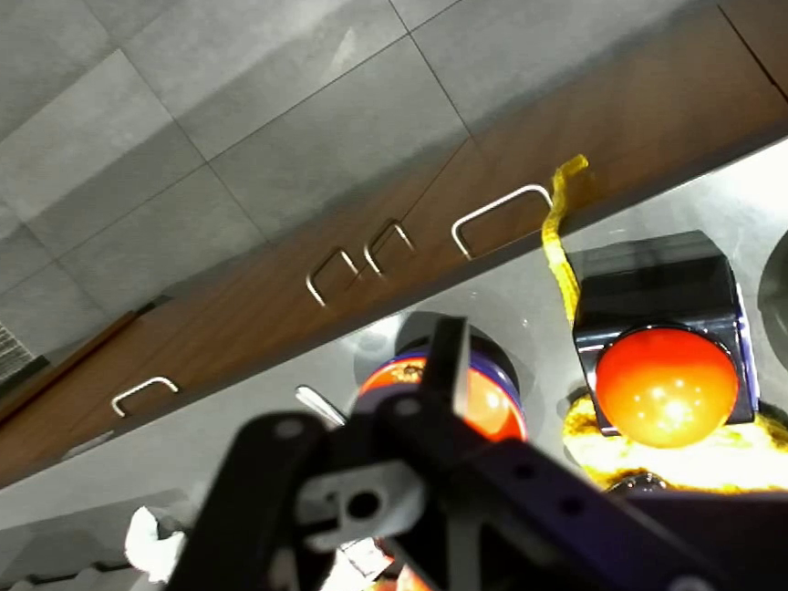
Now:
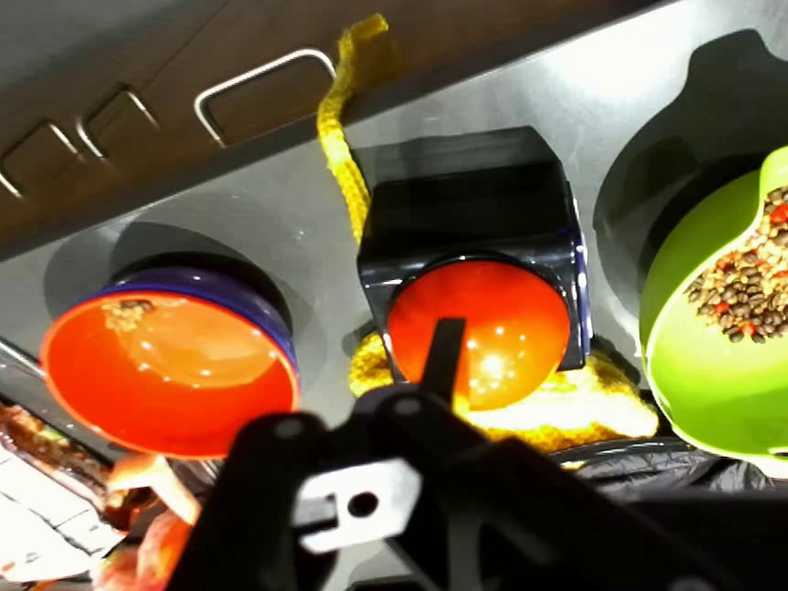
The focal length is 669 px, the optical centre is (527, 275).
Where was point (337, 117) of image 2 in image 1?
[556, 231]
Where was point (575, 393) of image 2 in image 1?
[751, 449]
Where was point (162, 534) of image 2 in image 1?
hidden
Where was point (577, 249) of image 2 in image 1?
[739, 320]
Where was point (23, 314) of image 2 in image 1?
[339, 379]
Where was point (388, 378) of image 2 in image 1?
[593, 432]
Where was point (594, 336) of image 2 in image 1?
[765, 401]
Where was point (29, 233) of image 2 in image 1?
[348, 323]
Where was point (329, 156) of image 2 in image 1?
[550, 259]
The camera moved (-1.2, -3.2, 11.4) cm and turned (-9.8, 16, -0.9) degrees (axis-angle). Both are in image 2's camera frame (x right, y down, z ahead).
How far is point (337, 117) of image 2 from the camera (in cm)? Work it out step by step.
In image 1: (556, 231)
Lens distortion: small
Without the rotation = (556, 231) rotated by (9.8, -16, 0.9) degrees = (366, 109)
Disparity in x = 366 - 337 = 29 px
Pixels from centre = 366 - 527 = -161 px
Depth = (focal length * move right - pixels from centre * move ahead) / disparity = (669 * (-1.2) - (-161) * 11.4) / 29 = (-802.8 - (-1835.4)) / 29 = 1032.6 / 29 = 35.6 cm
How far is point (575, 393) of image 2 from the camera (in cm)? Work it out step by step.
In image 1: (751, 449)
Lens distortion: small
Without the rotation = (751, 449) rotated by (9.8, -16, 0.9) degrees = (551, 327)
Disparity in y = 327 - 393 = -66 px
Pixels from centre = 327 - 275 = 52 px
Depth = (focal length * move down - pixels from centre * move ahead) / disparity = (669 * (-3.2) - 52 * 11.4) / (-66) = (-2140.8 - 592.8) / (-66) = -2733.6 / (-66) = 41.4 cm
